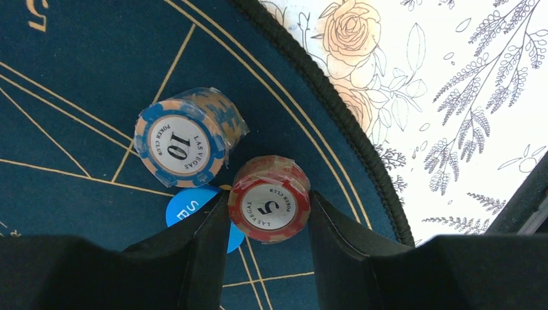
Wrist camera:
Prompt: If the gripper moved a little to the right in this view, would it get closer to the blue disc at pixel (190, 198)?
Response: no

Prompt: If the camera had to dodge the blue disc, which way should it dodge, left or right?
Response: right

